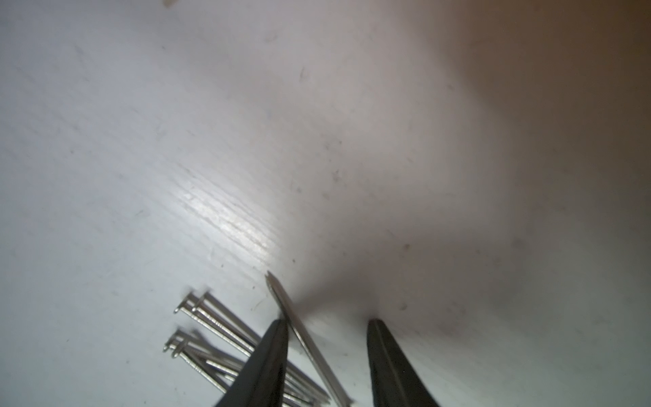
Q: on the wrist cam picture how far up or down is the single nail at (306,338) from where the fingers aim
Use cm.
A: 0.3 cm down
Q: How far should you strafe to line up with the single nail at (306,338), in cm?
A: 0.9 cm to the left
